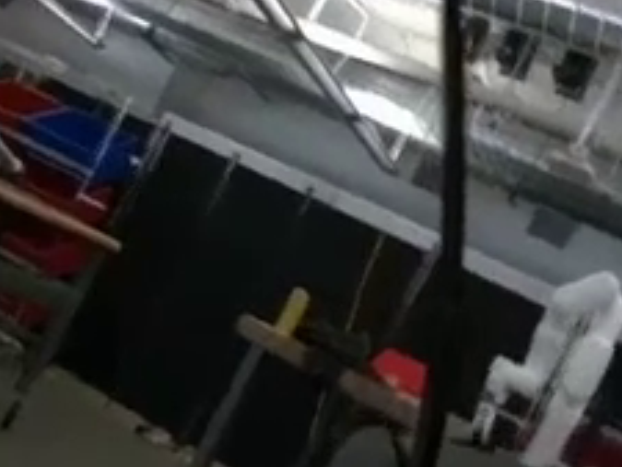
Find the distance between the spot at pixel column 59, row 396 and the camera. I need it in meters. Digits only.
Answer: 5.0
What distance separates the spot at pixel column 601, row 139 from the camera, in meters? Digits only.
Answer: 4.2
How far back from the lens is the spot at pixel column 109, row 426, in meters? Digits only.
Answer: 4.9
I'm wondering how far the spot at pixel column 59, row 396 is from the spot at pixel column 601, row 139. I need it in meters. Digits only.
Answer: 3.2
Give an estimate of the distance between the spot at pixel column 363, row 75 and the spot at pixel column 189, row 321. I need it in meters. Digits only.
Answer: 1.7
